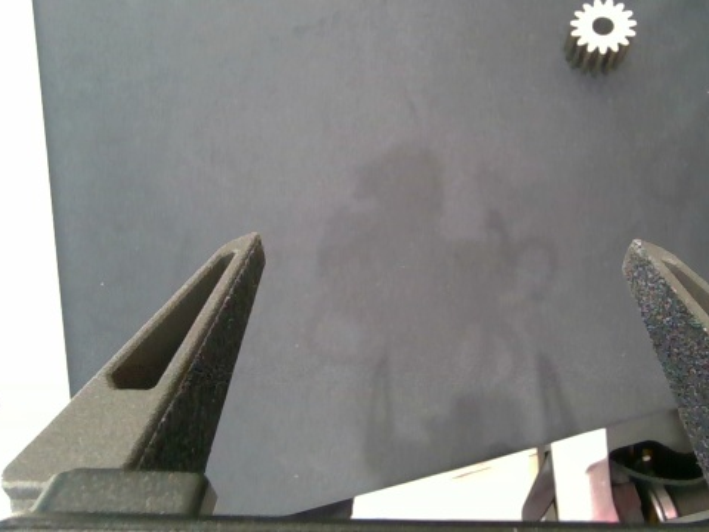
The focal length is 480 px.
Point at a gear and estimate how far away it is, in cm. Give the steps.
Pixel: (603, 24)
Edges: (572, 27), (628, 45)
Span in the image = sqrt((628 - 572)^2 + (45 - 27)^2) = 59 px
Physical span ≈ 3.9 cm
Depth = focal length * physical span / span in the image = 480 * 3.9 / 59 = 31.7 cm
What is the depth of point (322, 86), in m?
0.368
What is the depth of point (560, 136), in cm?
33.7
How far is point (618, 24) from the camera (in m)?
0.322
